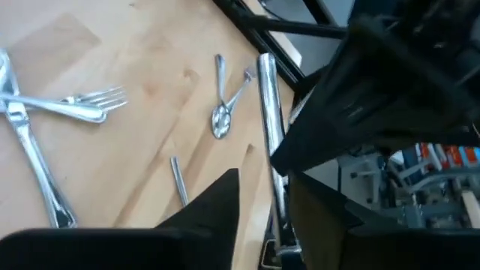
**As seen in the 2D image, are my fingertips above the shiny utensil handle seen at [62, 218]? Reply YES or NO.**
YES

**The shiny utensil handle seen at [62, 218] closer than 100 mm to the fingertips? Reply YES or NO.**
NO

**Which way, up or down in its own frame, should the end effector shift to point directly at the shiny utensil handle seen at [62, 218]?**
down

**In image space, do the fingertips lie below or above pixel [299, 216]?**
above

